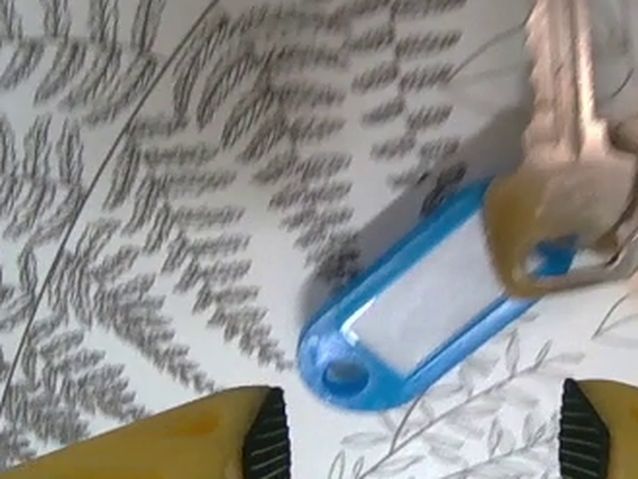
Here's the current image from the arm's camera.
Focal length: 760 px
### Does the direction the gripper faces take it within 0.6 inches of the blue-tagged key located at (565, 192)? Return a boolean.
false

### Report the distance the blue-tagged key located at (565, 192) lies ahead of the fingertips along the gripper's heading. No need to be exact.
1 inch

